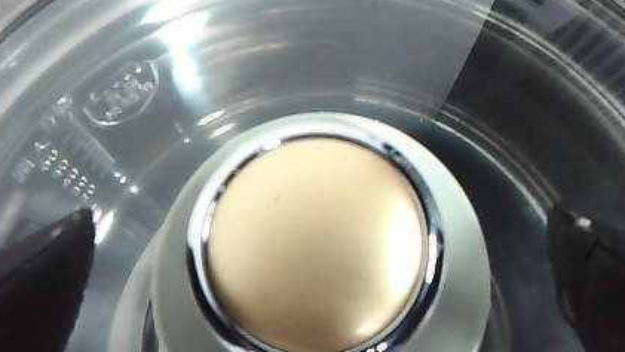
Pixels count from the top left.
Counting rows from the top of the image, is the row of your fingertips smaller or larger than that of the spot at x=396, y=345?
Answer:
smaller
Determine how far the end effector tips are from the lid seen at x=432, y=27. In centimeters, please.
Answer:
11.7
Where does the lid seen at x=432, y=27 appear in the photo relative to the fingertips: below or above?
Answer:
above
